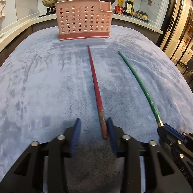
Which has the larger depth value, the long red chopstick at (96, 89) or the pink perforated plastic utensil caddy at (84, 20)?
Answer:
The pink perforated plastic utensil caddy.
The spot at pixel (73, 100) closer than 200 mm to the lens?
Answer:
Yes.
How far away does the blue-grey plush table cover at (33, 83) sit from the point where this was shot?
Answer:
149 mm.
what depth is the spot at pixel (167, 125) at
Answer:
116 mm.
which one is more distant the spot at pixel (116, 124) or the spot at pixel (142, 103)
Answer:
The spot at pixel (142, 103).
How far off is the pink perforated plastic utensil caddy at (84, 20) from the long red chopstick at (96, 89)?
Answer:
236 mm.
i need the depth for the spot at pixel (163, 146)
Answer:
104 mm.
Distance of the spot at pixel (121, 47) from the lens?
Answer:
242 mm.
